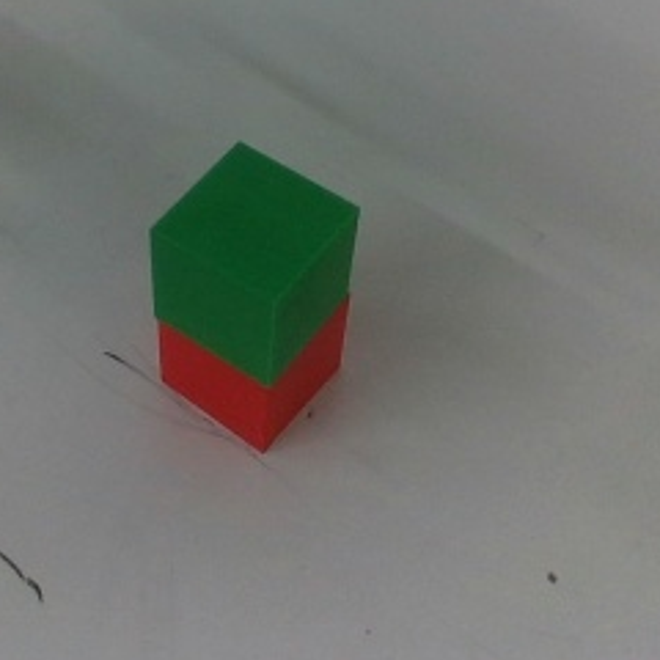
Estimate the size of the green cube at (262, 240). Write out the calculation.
True span: about 6.7 cm
Edge pixels: (199, 341), (303, 176)
Apparent span = sqrt((303 - 199)^2 + (341 - 176)^2) = 195 px
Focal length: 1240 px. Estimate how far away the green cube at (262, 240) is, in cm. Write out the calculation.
Depth = focal length * true span / apparent span = 1240 * 6.7 / 195 = 42.6 cm
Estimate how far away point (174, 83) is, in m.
0.583
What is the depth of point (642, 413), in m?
0.472
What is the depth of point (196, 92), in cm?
58.1
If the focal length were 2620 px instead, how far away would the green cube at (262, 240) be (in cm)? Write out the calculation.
Depth = focal length * true span / apparent span = 2620 * 6.7 / 195 = 90.0 cm
